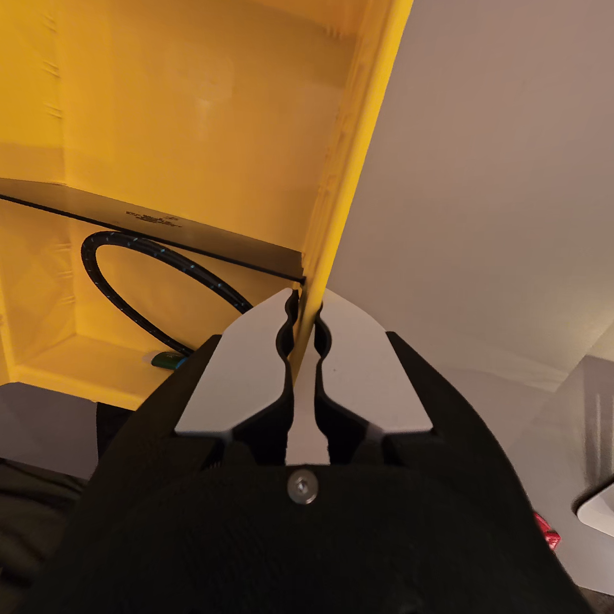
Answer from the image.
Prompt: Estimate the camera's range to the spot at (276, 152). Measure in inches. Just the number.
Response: 7

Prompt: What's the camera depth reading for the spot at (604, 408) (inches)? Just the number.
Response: 11

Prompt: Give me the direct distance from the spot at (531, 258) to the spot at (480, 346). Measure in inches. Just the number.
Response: 3

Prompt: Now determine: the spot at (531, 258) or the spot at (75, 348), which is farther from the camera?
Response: spot at (75, 348)

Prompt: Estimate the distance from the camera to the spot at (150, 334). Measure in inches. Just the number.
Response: 8

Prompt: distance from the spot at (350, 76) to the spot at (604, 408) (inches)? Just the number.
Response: 15

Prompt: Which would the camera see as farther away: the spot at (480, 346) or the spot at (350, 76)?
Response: spot at (480, 346)

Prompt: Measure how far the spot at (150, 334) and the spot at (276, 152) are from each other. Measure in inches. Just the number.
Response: 7

